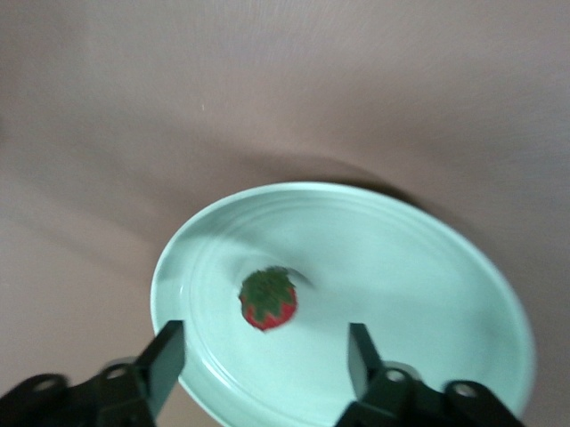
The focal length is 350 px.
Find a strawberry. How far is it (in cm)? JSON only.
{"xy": [268, 298], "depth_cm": 17.7}
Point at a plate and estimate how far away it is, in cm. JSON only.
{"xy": [427, 294], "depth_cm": 17.7}
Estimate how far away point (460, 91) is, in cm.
14.0
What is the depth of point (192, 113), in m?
0.17
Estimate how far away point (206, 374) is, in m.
0.23
